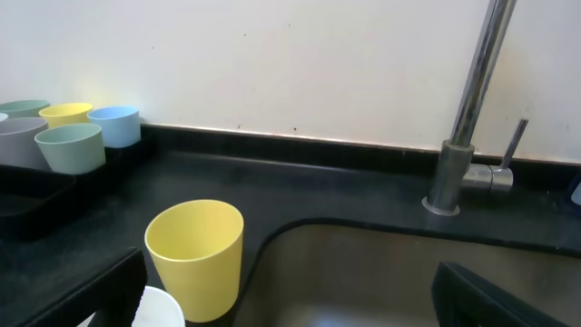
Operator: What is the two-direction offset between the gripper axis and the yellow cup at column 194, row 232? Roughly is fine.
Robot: Move 91 mm left and 112 mm down.
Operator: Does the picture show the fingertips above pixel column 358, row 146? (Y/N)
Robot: N.
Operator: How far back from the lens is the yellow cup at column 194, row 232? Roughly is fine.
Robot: Maybe 278 mm.
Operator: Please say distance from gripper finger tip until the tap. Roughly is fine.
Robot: approx 356 mm
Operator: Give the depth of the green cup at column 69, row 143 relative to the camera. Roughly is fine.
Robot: I'd say 385 mm.
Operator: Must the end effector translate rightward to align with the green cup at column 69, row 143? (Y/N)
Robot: N
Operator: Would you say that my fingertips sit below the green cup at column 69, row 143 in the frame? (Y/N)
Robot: Y.
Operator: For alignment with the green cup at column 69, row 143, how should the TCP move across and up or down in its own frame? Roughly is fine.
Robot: Move the gripper 292 mm left and 83 mm down.
